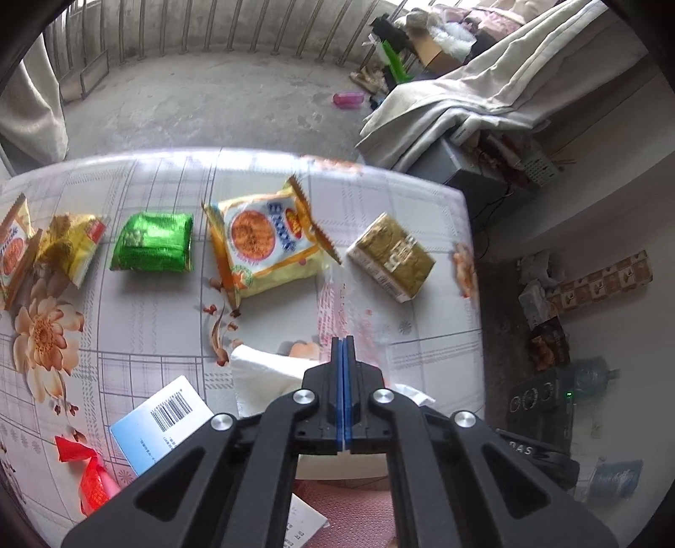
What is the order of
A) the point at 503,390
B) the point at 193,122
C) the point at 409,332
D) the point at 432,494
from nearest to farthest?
the point at 432,494 → the point at 409,332 → the point at 193,122 → the point at 503,390

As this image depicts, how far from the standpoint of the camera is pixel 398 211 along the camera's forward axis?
0.306 metres

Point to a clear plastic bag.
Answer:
(338, 304)

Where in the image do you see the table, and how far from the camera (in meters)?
[148, 329], 0.173 meters

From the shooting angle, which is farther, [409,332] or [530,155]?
[530,155]

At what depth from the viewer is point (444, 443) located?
0.212 feet

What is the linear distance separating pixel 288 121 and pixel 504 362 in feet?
4.752

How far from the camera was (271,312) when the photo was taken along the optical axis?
217 millimetres

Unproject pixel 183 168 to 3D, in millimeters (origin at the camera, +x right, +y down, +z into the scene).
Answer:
(-163, -123, 222)

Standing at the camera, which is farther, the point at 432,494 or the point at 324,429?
the point at 324,429

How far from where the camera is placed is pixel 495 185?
2.092ft

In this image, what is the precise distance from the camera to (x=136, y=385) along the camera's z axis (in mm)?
155

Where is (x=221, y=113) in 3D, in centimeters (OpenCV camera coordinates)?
(-48.5, -71.8, 83.6)

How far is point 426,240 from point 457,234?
6.9 centimetres

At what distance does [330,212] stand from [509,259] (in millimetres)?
1293

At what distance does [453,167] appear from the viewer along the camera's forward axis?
55.5 centimetres

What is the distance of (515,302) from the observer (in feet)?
3.714

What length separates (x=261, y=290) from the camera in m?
0.208

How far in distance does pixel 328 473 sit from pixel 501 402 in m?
1.152
